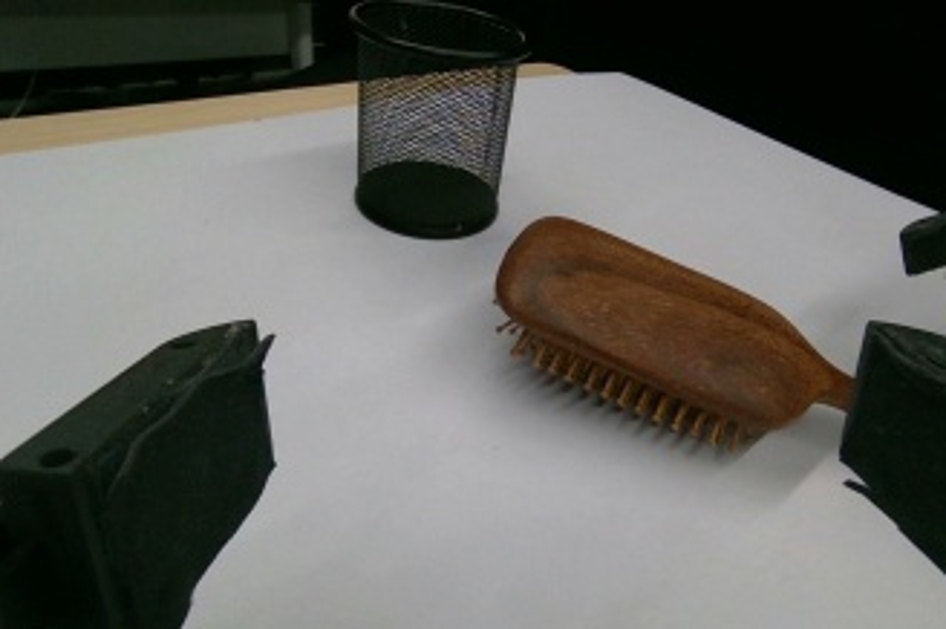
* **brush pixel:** column 641, row 327
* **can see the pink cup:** No
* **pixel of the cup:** column 436, row 122
